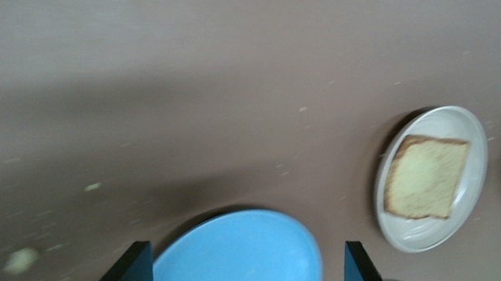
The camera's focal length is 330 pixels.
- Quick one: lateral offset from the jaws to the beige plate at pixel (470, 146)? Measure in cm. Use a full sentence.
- The left/right gap between the gripper fingers and the beige plate at pixel (470, 146) measures 29.5 cm to the right.
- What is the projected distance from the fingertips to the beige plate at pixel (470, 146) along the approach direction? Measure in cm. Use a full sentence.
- The approach-axis offset between the TCP and the beige plate at pixel (470, 146) is 30.0 cm.
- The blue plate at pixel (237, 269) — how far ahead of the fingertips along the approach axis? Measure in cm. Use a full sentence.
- In the gripper's forward direction, the gap from the tips to the blue plate at pixel (237, 269) measures 17.0 cm.
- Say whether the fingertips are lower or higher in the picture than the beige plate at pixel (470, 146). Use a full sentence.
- In the picture, the fingertips appear lower than the beige plate at pixel (470, 146).
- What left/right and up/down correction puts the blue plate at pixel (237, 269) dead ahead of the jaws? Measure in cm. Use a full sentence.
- The gripper is lined up with the blue plate at pixel (237, 269) once it moves 2.4 cm to the left and 10.6 cm down.
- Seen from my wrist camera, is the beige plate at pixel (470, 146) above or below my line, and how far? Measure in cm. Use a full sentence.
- To line the gripper up with the beige plate at pixel (470, 146) in its own frame, it must move 0.5 cm up.
